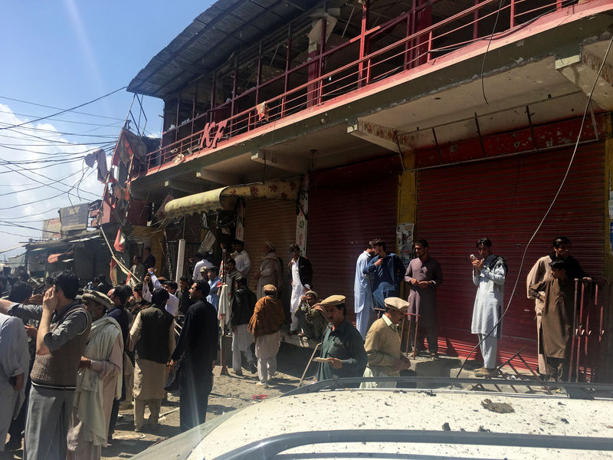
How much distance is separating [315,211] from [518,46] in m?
6.01

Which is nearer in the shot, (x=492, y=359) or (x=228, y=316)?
(x=492, y=359)

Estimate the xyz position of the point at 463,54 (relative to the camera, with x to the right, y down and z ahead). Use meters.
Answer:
(2.07, -2.30, 5.54)

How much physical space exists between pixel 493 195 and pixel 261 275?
16.3ft

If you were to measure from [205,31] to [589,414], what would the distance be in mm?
11856

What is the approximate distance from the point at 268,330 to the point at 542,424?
5.98 m

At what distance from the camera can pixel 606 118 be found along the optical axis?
571 centimetres

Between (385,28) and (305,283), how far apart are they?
15.8 feet

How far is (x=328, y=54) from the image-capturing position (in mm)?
8469

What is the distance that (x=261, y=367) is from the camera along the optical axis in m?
7.41

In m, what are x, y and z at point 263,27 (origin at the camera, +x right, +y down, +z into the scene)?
(-1.09, -5.16, 10.75)

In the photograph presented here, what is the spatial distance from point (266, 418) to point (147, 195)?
51.9 ft

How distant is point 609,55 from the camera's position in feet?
15.4

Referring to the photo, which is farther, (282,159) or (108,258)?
(108,258)

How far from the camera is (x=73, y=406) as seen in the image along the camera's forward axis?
354 cm

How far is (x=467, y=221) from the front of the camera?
7.26 metres

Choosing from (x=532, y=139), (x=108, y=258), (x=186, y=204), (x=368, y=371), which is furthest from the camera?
(x=108, y=258)

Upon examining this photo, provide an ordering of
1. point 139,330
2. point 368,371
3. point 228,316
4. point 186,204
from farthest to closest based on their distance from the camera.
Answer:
point 186,204 → point 228,316 → point 139,330 → point 368,371

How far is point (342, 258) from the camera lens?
9.48m

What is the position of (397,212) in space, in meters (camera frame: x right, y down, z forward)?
(1.80, -0.34, 8.34)

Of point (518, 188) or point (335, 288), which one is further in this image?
point (335, 288)

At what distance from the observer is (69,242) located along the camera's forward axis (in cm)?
2131

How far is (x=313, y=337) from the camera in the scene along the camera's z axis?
25.2ft
